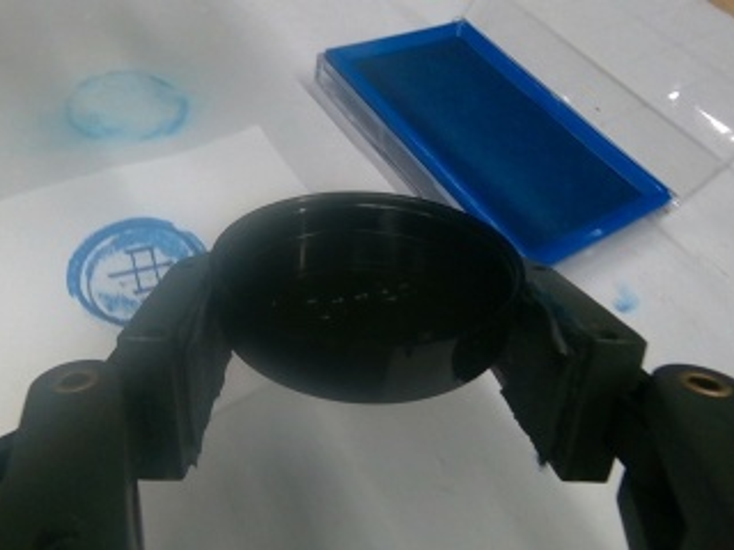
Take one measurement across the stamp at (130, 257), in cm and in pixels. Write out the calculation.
True span ≈ 4.0 cm
Endpoints: (80, 304), (168, 223)
Span in the image = sqrt((168 - 80)^2 + (304 - 223)^2) = 120 px
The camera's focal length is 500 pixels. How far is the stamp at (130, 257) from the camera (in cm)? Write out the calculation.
Distance from the camera = focal length * true span / span in the image = 500 * 4.0 / 120 = 16.7 cm
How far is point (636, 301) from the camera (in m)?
0.184
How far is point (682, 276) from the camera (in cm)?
19.4
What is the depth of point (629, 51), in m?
0.289
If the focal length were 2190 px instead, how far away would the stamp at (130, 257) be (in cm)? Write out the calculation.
Distance from the camera = focal length * true span / span in the image = 2190 * 4.0 / 120 = 73.0 cm
